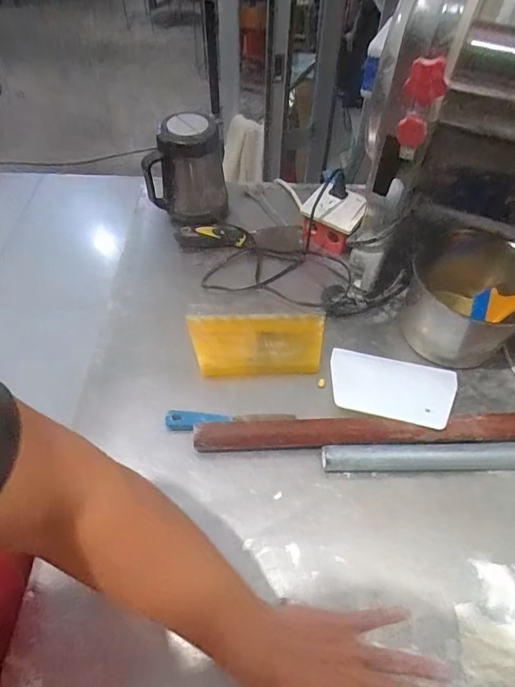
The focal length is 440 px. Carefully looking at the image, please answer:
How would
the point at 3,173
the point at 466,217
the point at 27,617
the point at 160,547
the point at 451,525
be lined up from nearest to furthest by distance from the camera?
1. the point at 160,547
2. the point at 27,617
3. the point at 451,525
4. the point at 466,217
5. the point at 3,173

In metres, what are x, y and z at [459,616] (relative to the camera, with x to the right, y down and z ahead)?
(0.185, 0.250, 0.403)

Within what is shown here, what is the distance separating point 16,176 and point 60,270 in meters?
0.413

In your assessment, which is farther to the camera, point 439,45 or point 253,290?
point 253,290

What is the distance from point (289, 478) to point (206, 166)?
45.2cm

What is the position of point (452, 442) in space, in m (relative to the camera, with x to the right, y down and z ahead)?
(0.215, 0.109, 0.483)

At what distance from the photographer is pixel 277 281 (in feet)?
2.093

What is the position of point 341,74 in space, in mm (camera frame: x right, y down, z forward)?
(225, -718, 1175)

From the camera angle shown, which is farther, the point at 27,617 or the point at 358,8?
the point at 358,8

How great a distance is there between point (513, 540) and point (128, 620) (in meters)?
0.379

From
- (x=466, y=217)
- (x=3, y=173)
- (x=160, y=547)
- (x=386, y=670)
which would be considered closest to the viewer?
(x=160, y=547)

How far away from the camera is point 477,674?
0.378 m

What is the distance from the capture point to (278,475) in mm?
482

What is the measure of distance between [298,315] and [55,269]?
128.6 cm

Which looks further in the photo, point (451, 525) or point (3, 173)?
point (3, 173)

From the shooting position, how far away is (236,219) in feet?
2.244

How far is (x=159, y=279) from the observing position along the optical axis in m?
0.649

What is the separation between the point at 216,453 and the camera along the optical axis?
0.493 meters

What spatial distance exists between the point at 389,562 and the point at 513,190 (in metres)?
0.450

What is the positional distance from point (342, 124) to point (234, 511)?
123.2cm

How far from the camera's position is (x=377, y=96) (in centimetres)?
44.7

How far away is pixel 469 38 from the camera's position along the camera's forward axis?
14.62 inches

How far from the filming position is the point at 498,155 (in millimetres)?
522
